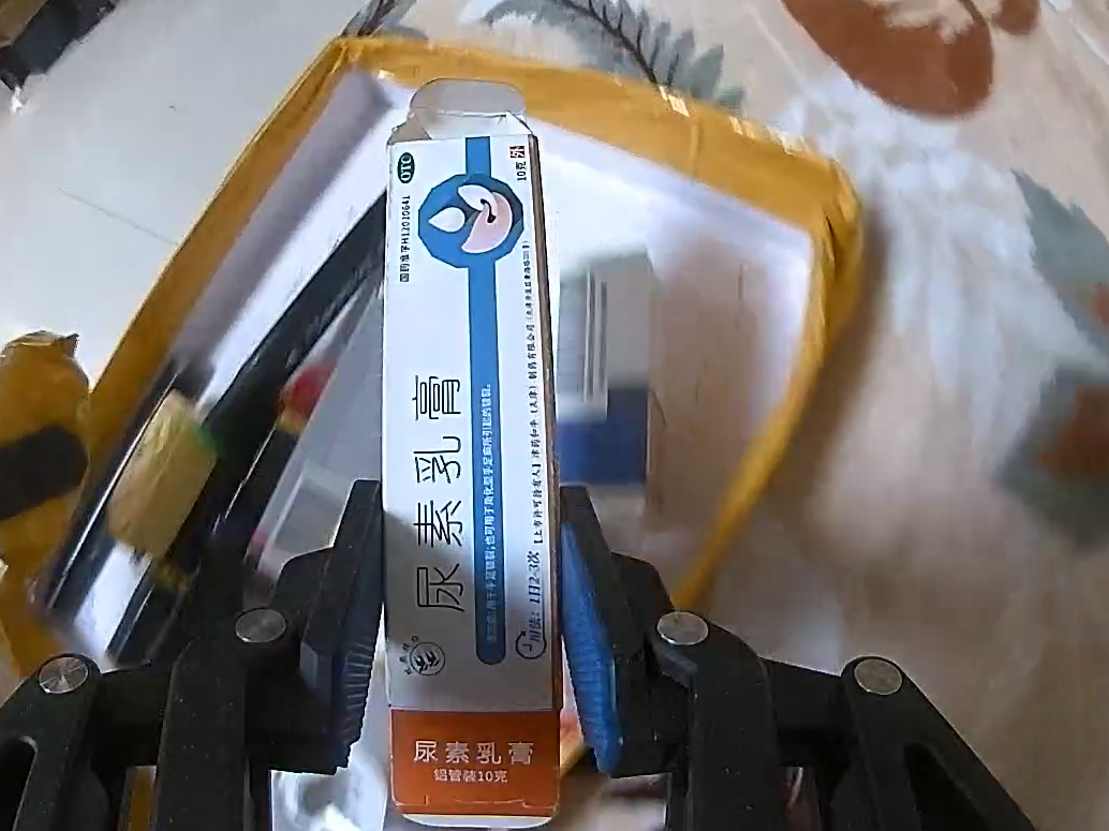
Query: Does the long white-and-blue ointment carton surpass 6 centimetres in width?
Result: no
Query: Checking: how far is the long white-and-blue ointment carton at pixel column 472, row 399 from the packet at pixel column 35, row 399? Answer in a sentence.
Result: Taking depth into account, the long white-and-blue ointment carton and the packet are 13.1 centimetres apart.
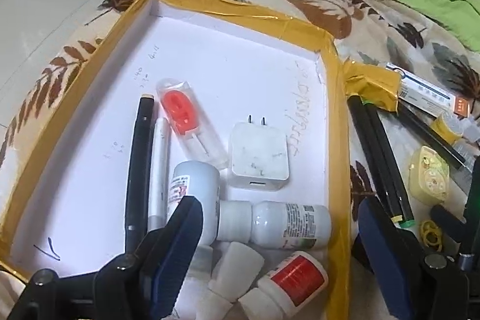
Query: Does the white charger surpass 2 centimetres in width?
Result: yes
